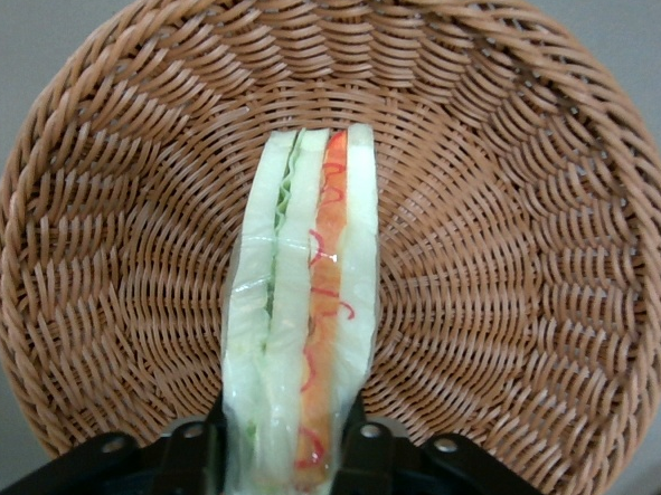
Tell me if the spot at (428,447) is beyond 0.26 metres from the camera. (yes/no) no
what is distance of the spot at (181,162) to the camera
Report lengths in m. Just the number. 0.214
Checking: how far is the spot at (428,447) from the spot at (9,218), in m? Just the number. 0.186
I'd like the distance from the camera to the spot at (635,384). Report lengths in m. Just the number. 0.178
